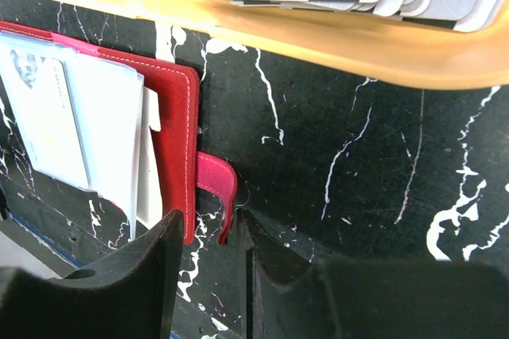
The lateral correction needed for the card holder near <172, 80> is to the left.
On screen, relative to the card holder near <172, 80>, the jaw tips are lower.
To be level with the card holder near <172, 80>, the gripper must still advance 41 mm.
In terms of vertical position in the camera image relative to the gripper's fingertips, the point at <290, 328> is further down.
